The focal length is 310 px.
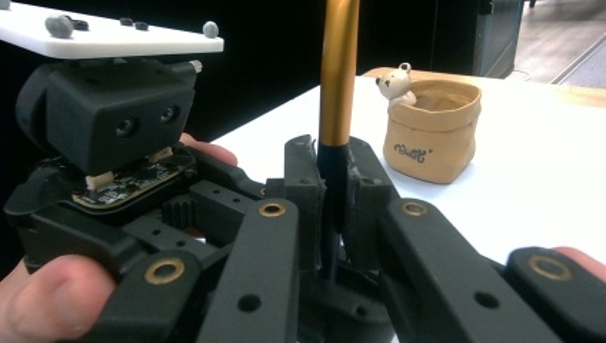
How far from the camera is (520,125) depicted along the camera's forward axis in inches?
13.37

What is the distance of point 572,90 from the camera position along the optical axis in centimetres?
41.3

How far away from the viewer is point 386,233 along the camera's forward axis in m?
0.074

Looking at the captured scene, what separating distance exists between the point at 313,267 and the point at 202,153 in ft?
0.299

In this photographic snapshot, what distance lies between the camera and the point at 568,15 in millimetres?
2664

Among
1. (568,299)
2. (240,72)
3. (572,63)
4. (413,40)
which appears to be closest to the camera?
(568,299)

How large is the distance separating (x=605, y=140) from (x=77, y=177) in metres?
0.411

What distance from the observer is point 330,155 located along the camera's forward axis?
9.0 centimetres

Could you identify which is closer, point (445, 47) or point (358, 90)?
point (358, 90)

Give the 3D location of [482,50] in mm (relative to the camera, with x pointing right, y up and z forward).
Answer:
(820, 550, 1408)

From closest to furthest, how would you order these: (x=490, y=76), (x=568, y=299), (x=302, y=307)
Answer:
(x=568, y=299) → (x=302, y=307) → (x=490, y=76)

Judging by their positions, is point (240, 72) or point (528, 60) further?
point (528, 60)

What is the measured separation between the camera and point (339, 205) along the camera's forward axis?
9.2 centimetres

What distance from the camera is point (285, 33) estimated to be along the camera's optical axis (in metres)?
1.160

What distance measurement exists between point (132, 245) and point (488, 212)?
258 millimetres

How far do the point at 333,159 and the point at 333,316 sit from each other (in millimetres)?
44

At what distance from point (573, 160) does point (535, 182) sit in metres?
0.048

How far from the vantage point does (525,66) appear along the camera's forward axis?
2048 mm

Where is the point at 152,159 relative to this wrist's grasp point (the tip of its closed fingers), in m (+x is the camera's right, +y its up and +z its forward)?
(-0.076, 0.012, 0.026)

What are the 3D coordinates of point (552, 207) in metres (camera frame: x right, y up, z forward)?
(0.196, -0.029, 0.242)

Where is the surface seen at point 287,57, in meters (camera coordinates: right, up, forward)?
(-0.056, 0.438, 1.199)

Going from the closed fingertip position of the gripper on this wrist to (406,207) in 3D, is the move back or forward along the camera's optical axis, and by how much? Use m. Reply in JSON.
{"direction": "back", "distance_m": 0.037}

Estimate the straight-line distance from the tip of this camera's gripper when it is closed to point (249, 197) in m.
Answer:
0.040

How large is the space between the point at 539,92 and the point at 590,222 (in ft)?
0.906

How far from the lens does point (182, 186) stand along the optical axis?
0.135 m

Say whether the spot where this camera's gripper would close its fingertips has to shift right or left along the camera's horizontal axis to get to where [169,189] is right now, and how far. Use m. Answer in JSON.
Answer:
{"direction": "left", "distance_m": 0.064}

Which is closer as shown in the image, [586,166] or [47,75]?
[47,75]
